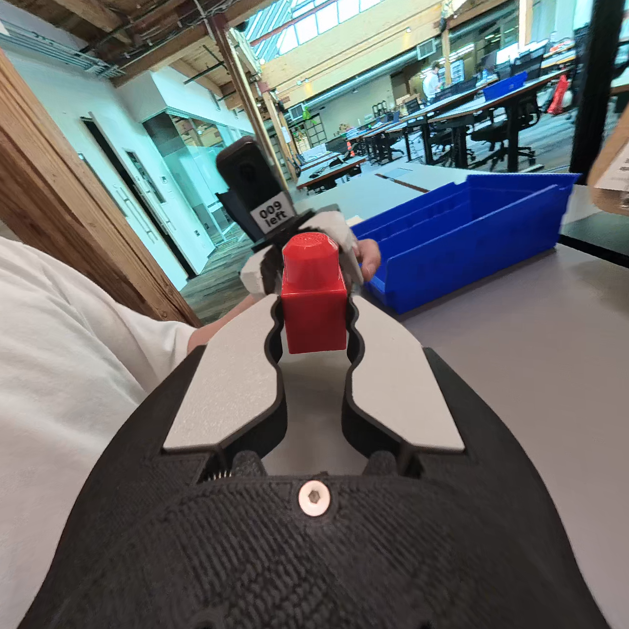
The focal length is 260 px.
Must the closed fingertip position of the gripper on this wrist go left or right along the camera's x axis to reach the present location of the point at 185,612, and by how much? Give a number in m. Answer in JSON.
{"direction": "left", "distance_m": 0.019}

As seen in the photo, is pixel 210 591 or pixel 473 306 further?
pixel 473 306

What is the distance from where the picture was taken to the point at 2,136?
55.8 centimetres

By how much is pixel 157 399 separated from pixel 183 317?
3.065ft

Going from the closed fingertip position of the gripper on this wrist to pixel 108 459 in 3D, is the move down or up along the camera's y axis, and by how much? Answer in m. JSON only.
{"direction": "down", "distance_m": 0.040}

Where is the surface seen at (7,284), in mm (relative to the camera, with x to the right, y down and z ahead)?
(-292, -28, 251)

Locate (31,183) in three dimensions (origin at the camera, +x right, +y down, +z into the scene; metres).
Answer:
(-0.643, -0.298, 0.601)

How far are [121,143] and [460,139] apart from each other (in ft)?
15.09

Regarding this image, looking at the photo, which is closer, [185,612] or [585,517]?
[185,612]

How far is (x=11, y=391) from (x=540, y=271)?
0.60 meters

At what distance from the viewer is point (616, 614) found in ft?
0.46

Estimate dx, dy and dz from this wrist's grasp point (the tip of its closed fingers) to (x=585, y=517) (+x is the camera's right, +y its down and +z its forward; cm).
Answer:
(17.7, 14.0, 2.7)

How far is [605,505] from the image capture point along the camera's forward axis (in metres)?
0.17

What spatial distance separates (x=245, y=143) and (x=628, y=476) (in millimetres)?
379

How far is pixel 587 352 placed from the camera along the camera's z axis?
0.26 m

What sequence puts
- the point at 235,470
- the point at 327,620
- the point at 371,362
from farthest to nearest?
the point at 371,362 > the point at 235,470 > the point at 327,620

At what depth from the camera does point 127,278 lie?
73.7 cm

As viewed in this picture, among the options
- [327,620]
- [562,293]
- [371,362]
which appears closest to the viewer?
[327,620]

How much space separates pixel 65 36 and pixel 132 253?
15.995 feet

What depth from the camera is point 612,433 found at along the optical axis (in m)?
0.20

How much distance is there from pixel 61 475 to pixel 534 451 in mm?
379

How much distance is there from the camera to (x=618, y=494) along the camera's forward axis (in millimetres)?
175

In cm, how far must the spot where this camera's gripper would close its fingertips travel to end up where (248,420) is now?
8.6

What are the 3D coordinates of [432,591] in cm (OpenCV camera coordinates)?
(1.8, 4.1, 4.0)

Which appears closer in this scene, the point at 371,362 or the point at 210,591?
the point at 210,591

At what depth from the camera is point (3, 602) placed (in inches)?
6.46

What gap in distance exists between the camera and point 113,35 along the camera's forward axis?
11.194 feet
